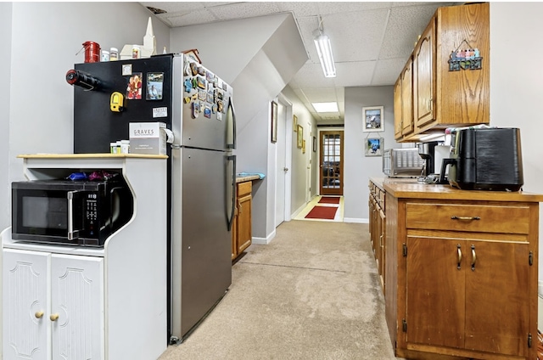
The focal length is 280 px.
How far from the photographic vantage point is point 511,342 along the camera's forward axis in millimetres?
1423

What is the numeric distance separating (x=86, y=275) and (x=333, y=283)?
6.61 ft

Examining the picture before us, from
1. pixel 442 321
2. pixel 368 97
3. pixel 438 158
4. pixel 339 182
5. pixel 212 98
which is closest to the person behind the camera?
pixel 442 321

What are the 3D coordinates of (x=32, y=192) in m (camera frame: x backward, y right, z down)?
(-1.34, -1.13, 0.06)

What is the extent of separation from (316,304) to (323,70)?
3270mm

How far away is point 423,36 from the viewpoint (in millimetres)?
2461

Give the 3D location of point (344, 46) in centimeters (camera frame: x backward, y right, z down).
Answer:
(-338, 87, -159)

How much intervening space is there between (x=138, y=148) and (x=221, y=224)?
0.91 meters

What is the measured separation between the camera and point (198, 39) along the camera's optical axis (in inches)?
113

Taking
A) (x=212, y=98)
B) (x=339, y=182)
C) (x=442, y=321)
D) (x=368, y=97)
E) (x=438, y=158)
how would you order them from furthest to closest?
(x=339, y=182) > (x=368, y=97) > (x=438, y=158) > (x=212, y=98) > (x=442, y=321)

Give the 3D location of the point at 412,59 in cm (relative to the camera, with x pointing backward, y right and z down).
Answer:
(-291, 145, -124)

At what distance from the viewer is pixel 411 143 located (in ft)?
16.3

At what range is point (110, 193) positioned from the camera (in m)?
1.34

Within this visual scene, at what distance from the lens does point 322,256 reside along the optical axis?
3373 millimetres

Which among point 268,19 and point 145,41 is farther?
point 268,19

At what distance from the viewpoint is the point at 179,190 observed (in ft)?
5.49

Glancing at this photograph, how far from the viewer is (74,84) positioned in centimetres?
166

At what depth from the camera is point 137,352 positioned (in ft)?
4.65

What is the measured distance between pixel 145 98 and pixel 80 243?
33.9 inches

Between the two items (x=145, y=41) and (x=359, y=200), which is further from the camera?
(x=359, y=200)

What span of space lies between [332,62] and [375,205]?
1874 millimetres

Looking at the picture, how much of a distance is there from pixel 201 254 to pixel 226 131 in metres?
0.94

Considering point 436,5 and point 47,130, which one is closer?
point 47,130
